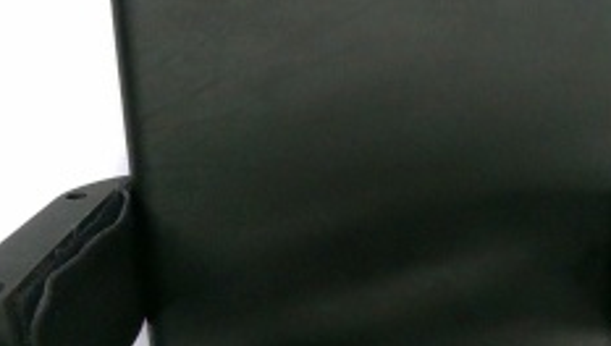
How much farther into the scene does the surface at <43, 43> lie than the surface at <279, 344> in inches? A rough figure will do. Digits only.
1
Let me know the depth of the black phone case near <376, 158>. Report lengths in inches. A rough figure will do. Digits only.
3
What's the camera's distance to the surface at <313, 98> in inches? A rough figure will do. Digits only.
3
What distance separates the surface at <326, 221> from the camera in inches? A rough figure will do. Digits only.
3
